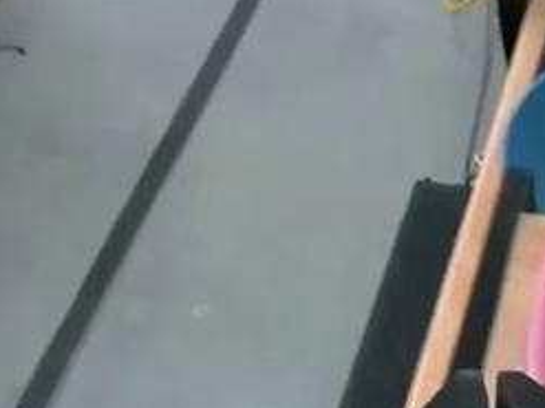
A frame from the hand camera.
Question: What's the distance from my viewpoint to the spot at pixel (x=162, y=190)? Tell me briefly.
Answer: Maybe 181cm.

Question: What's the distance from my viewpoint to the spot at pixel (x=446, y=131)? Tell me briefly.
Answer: Maybe 158cm.

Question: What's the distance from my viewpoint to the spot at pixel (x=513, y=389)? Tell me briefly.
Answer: Maybe 9cm.

